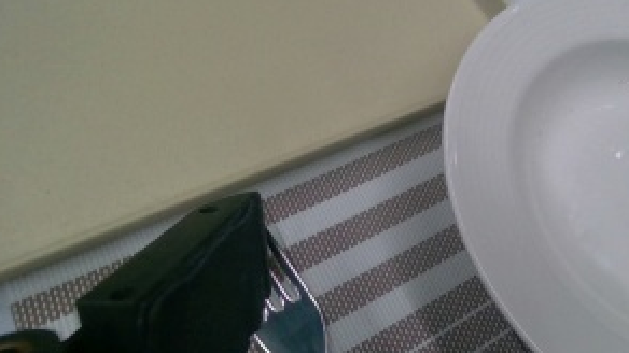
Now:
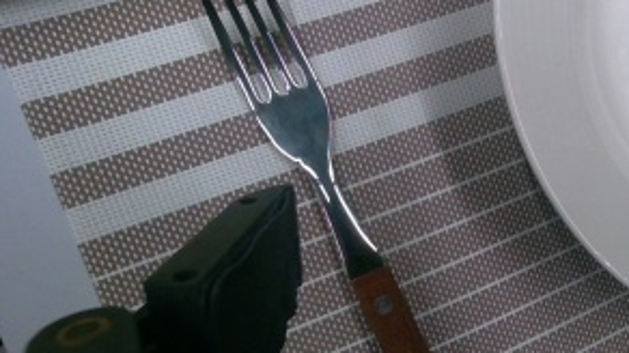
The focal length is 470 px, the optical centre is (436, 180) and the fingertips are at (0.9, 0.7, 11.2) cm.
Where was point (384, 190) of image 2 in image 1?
out of view
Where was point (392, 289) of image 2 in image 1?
out of view
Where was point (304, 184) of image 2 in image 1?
out of view
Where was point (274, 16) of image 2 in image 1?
[266, 243]
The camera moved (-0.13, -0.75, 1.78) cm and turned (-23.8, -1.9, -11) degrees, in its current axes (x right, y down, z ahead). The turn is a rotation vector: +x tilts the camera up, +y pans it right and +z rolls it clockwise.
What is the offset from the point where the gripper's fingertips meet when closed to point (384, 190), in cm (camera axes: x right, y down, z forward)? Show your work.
Same point in image 1: out of view, so can't triangulate
Depth by eye ≈ 16.6 cm
Right of the camera = (x − centre x) × depth / focal length = (384 − 436) × 16.6 / 470 = -1.8 cm
Down from the camera = (y − centre y) × depth / focal length = (190 − 180) × 16.6 / 470 = 0.4 cm
From the fingertips = (right, down, depth) − fingertips = (-1.8, 0.4, 16.6) − (0.9, 0.7, 11.2) = (-2.7, -0.3, 5.4) cm
Would the fingertips close on that exact spot? no
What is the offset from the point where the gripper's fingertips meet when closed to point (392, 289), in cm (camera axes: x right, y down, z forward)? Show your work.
Same point in image 1: out of view, so can't triangulate
Depth by eye ≈ 15.6 cm
Right of the camera = (x − centre x) × depth / focal length = (392 − 436) × 15.6 / 470 = -1.5 cm
Down from the camera = (y − centre y) × depth / focal length = (289 − 180) × 15.6 / 470 = 3.6 cm
From the fingertips = (right, down, depth) − fingertips = (-1.5, 3.6, 15.6) − (0.9, 0.7, 11.2) = (-2.4, 2.9, 4.4) cm
Would the fingertips close on that exact spot? no
